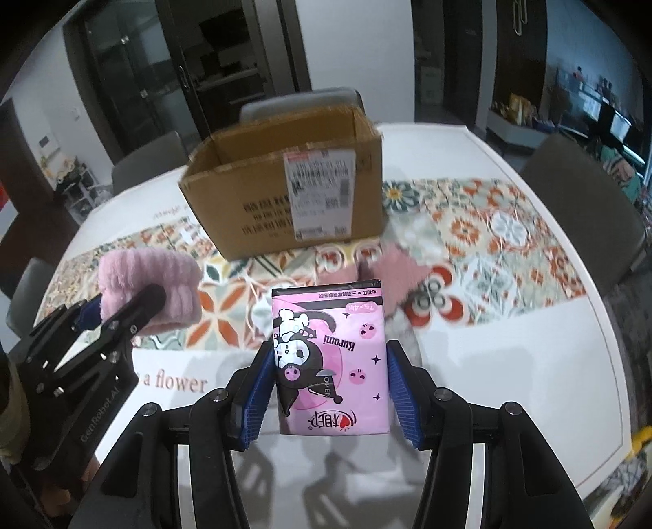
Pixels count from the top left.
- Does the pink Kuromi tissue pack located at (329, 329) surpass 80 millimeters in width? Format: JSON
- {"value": false}
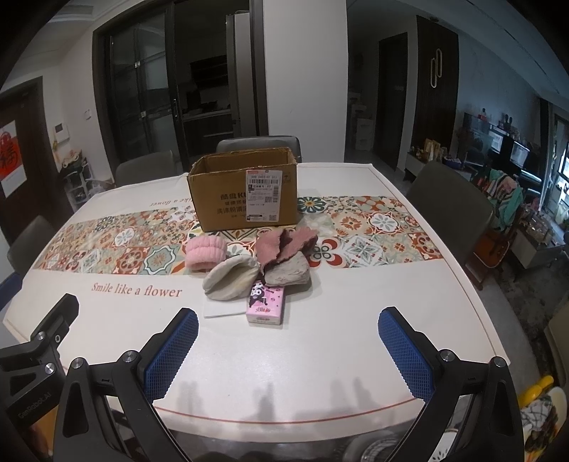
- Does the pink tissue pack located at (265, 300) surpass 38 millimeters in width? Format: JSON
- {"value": true}
